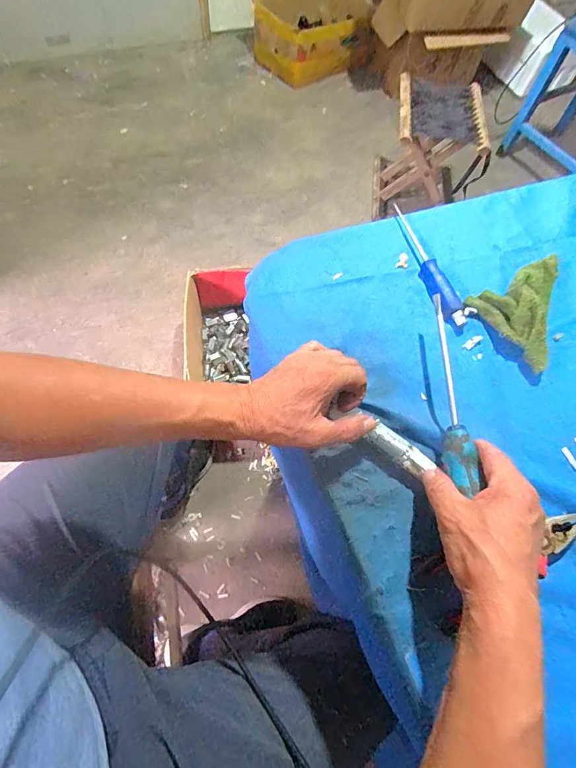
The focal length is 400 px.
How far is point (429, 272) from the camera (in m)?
0.469
